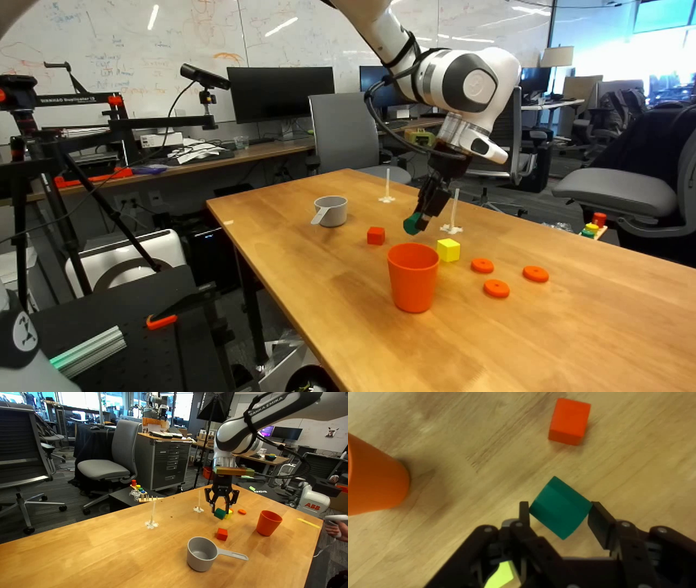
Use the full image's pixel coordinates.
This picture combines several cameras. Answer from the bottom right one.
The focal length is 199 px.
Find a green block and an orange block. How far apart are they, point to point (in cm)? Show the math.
Green block: at (561, 510), depth ~ 15.9 cm
Orange block: at (569, 421), depth ~ 18.5 cm
Offset in the image plane ~ 8.2 cm
Depth offset = 18.5 - 15.9 = 2.6 cm
Distance = sqrt(offset in the image plane**2 + depth offset**2) = sqrt(8.2**2 + 2.6**2) = 8.6 cm
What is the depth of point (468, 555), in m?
0.09
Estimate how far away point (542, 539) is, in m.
0.10
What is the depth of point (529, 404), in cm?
21.9
